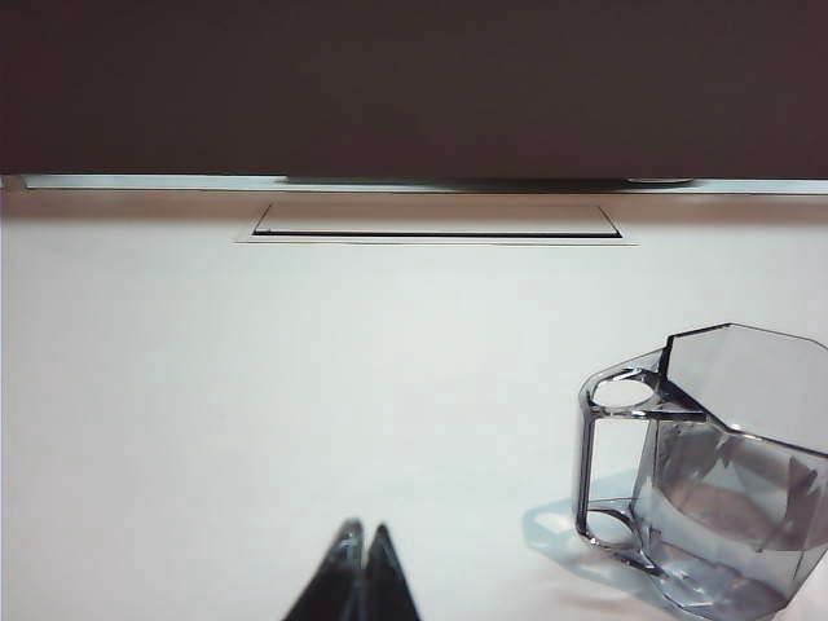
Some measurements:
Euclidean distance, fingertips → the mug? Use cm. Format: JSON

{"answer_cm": 17}

